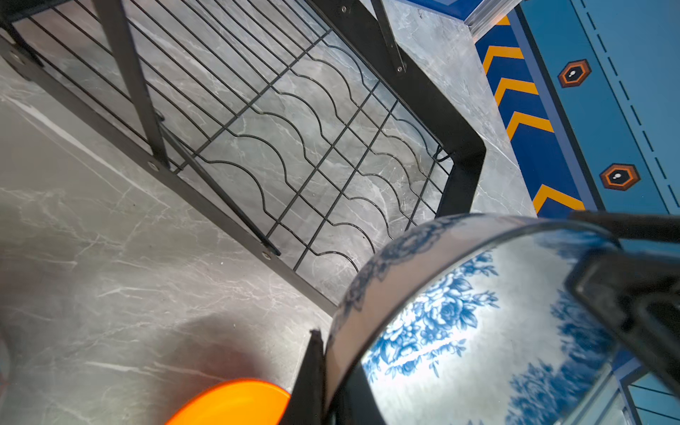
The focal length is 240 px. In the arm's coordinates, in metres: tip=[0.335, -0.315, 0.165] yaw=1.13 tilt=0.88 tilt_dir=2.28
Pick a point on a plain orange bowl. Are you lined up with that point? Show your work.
Plain orange bowl: at (242, 400)
Spot straight below the gripper: (258, 315)
Error right in the image ≈ -0.014 m
Error up in the image ≈ -0.048 m
Image right, in the arm's axes = (cos(yaw), sin(yaw)) = (cos(1.13), sin(1.13)) = (0.427, 0.904)
Image up, in the arm's axes = (-sin(yaw), cos(yaw)) = (-0.904, 0.427)
Move = error right · image right + error up · image up = -0.014 · (0.427, 0.904) + (-0.048) · (-0.904, 0.427) = (0.037, -0.033) m
New position = tip + move = (0.335, -0.315) + (0.037, -0.033) = (0.372, -0.348) m
Distance to move = √(0.037² + (-0.033)²) = 0.050 m
Lined up (within 0.02 m)? 0.050 ≥ 0.02, so no
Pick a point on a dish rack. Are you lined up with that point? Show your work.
Dish rack: at (270, 103)
Spot straight below the gripper: (258, 315)
Error right in the image ≈ -0.007 m, after correcting for the viewing angle (in raw pixels, the point is right of the landing spot)
Error up in the image ≈ 0.205 m
Image right, in the arm's axes = (cos(yaw), sin(yaw)) = (cos(1.13), sin(1.13)) = (0.427, 0.904)
Image up, in the arm's axes = (-sin(yaw), cos(yaw)) = (-0.904, 0.427)
Move = error right · image right + error up · image up = -0.007 · (0.427, 0.904) + 0.205 · (-0.904, 0.427) = (-0.188, 0.081) m
New position = tip + move = (0.335, -0.315) + (-0.188, 0.081) = (0.147, -0.234) m
Distance to move = √((-0.188)² + 0.081²) = 0.205 m
Lined up (within 0.02 m)? 0.205 ≥ 0.02, so no
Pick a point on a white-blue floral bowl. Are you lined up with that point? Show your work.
White-blue floral bowl: at (466, 338)
Spot straight below the gripper: (258, 315)
Error right in the image ≈ 0.068 m
Error up in the image ≈ -0.001 m
Image right, in the arm's axes = (cos(yaw), sin(yaw)) = (cos(1.13), sin(1.13)) = (0.427, 0.904)
Image up, in the arm's axes = (-sin(yaw), cos(yaw)) = (-0.904, 0.427)
Move = error right · image right + error up · image up = 0.068 · (0.427, 0.904) + (-0.001) · (-0.904, 0.427) = (0.030, 0.061) m
New position = tip + move = (0.335, -0.315) + (0.030, 0.061) = (0.365, -0.254) m
Distance to move = √(0.030² + 0.061²) = 0.068 m
Lined up (within 0.02 m)? 0.068 ≥ 0.02, so no
